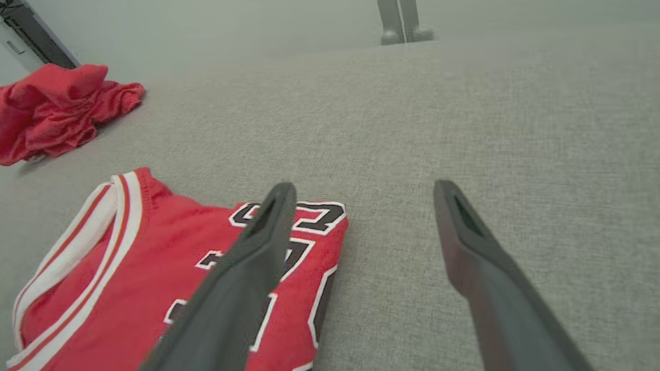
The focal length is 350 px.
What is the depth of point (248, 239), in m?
0.09
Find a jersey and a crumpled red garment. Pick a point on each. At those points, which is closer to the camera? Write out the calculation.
Jersey: pixel (134, 276), depth ≈ 20.9 cm
Crumpled red garment: pixel (54, 112), depth ≈ 41.3 cm
Comparison: 20.9 < 41.3
Closer: jersey
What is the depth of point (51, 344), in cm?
19.7
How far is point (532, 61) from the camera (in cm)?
30.0
